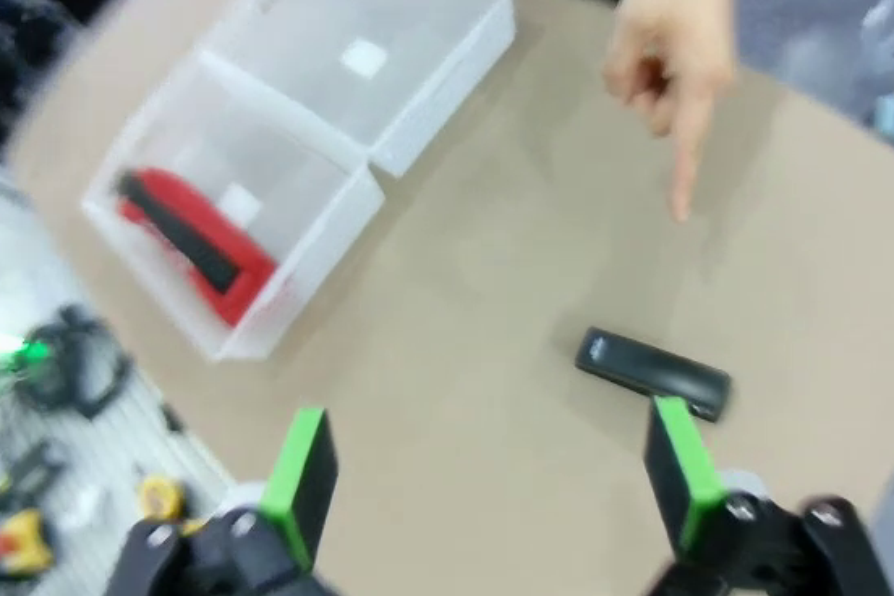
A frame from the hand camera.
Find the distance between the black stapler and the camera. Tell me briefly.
Estimated at 39.1 cm.
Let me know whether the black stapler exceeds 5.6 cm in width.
no
